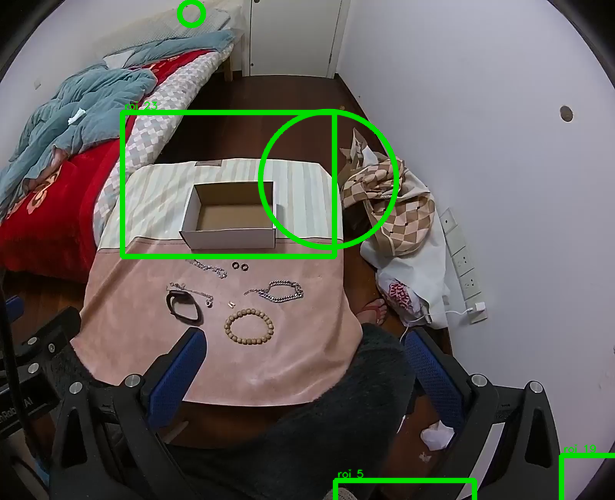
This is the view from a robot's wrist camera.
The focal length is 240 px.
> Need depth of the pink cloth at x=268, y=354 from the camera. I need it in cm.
37.9 cm
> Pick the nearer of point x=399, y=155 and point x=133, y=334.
Point x=133, y=334
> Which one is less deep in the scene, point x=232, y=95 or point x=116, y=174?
Point x=116, y=174
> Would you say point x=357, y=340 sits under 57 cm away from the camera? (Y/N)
Y
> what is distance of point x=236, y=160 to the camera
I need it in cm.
56.8 cm
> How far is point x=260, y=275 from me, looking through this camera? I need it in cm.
44.2 cm
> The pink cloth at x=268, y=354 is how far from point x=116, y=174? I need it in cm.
63.8 cm
